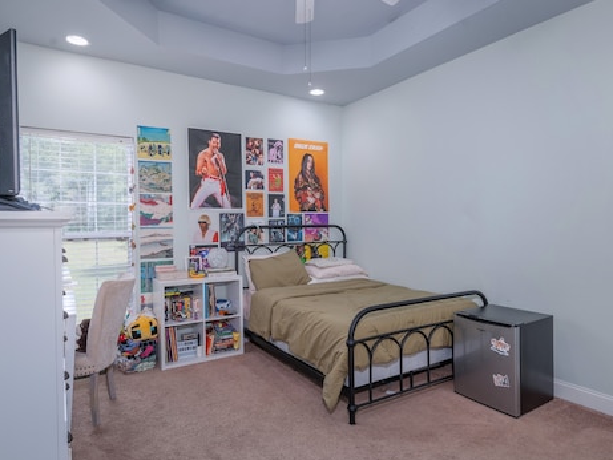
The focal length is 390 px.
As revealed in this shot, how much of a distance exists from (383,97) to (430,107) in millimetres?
731

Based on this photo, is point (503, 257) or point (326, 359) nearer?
point (326, 359)

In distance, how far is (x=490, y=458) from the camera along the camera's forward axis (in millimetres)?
2108

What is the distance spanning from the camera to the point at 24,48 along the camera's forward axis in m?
3.30

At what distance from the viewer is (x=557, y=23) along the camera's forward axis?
2.83 m

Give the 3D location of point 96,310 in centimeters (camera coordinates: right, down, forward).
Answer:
(-129, 49, 245)

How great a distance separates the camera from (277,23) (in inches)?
139

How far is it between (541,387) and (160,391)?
2773 mm

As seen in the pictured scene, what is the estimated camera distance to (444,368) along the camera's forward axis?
3.27 metres

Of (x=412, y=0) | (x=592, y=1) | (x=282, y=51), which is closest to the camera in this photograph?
(x=592, y=1)

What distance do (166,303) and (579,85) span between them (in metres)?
3.69

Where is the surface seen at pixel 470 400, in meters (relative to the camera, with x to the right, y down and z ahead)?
(1.16, 1.21, 2.77)

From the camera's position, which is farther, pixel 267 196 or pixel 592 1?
pixel 267 196

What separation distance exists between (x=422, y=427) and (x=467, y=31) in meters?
2.91

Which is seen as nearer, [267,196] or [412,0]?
[412,0]

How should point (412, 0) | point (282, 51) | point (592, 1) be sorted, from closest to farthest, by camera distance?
point (592, 1)
point (412, 0)
point (282, 51)

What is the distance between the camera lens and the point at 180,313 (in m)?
3.63

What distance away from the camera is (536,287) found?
2.99m

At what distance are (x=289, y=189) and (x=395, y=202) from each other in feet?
4.09

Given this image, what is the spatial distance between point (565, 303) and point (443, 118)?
1931mm

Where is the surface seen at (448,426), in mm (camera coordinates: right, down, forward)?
(888, 1222, 2433)

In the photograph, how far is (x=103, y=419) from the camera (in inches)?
103

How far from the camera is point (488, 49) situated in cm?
331
